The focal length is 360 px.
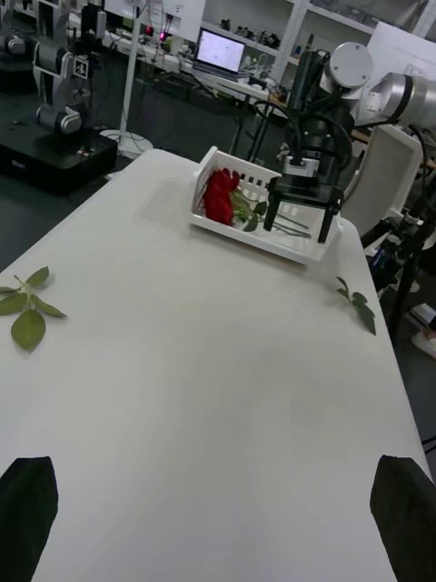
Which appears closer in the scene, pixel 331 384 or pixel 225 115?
pixel 331 384

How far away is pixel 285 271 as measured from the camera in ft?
2.686

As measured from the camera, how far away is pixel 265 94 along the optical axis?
8.512ft

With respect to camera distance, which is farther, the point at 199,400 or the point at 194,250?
the point at 194,250

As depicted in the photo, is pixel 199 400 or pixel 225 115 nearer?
pixel 199 400

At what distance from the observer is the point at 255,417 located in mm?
504

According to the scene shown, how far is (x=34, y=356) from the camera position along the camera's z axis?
1.553 ft

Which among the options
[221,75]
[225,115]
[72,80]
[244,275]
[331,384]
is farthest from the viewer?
[225,115]

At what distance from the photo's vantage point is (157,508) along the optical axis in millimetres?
382

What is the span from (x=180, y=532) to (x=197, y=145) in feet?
10.860

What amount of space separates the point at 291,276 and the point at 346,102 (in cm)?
36.6

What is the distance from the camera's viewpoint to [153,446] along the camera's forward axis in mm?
431

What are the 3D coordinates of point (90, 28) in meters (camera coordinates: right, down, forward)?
(-0.653, -1.366, 1.830)

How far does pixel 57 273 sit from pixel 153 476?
14.56 inches

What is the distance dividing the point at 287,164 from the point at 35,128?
2318 mm

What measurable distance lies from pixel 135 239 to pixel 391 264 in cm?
84.4

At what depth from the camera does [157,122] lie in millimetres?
3414

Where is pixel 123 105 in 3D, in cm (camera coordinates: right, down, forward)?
(-70.0, -141.1, 269.0)

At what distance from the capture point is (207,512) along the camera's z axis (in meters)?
0.393

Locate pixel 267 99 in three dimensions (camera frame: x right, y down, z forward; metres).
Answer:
(0.378, -1.415, 2.609)

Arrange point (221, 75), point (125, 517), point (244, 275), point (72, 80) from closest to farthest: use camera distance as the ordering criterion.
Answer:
point (125, 517)
point (244, 275)
point (72, 80)
point (221, 75)

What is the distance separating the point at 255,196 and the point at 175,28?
229.0cm

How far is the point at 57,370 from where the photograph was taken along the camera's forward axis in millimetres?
468
